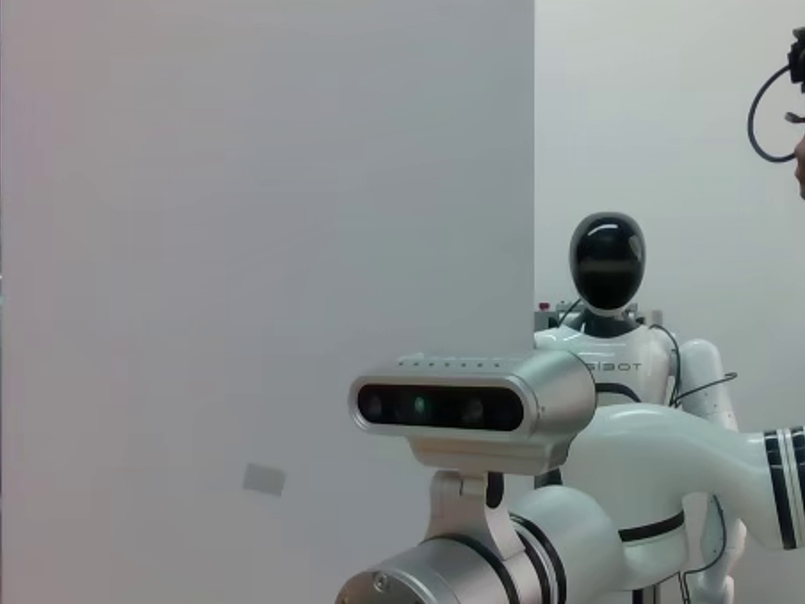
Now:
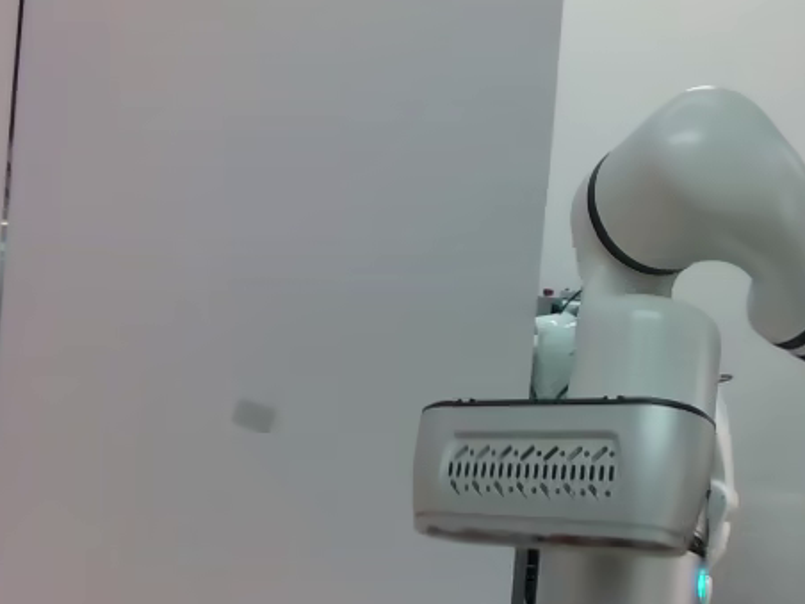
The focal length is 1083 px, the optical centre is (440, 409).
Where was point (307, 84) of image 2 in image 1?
[284, 148]
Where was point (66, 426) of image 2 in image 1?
[75, 508]
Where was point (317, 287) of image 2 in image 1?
[313, 347]
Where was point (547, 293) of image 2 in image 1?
[543, 307]
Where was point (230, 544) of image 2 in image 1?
out of view
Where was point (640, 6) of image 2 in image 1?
[608, 13]
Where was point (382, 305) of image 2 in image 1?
[378, 359]
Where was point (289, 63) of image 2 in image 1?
[265, 128]
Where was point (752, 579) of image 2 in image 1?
[773, 573]
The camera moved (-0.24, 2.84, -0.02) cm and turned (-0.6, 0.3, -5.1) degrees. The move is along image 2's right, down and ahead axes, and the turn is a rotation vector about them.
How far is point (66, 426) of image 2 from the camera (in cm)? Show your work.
Same point in image 1: (75, 508)
Lens distortion: small
Without the rotation = (75, 508) rotated by (0.6, -0.3, 5.1) degrees = (62, 464)
Disparity in y = 464 - 426 = 38 px
Pixels from centre = 464 - 409 = 55 px
Depth = (focal length * move down - pixels from centre * move ahead) / disparity = (1083 * 2.84 - 55 * (-0.02)) / 38 = (3075.72 - (-1.1)) / 38 = 3076.82 / 38 = 81.0 cm
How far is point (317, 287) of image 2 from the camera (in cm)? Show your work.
Same point in image 1: (313, 347)
Lens distortion: small
Without the rotation = (313, 347) rotated by (0.6, -0.3, 5.1) degrees = (314, 324)
Disparity in y = 324 - 287 = 37 px
Pixels from centre = 324 - 409 = -85 px
Depth = (focal length * move down - pixels from centre * move ahead) / disparity = (1083 * 2.84 - (-85) * (-0.02)) / 37 = (3075.72 - 1.7) / 37 = 3074.02 / 37 = 83.1 cm
